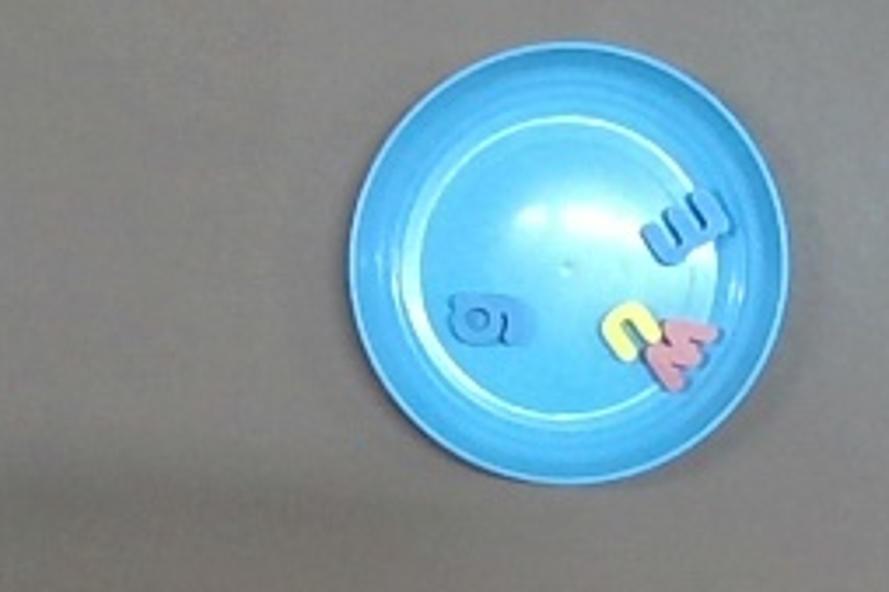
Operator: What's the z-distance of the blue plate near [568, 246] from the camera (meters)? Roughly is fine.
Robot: 0.63 meters.
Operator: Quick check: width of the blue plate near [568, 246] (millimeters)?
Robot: 196 millimeters.
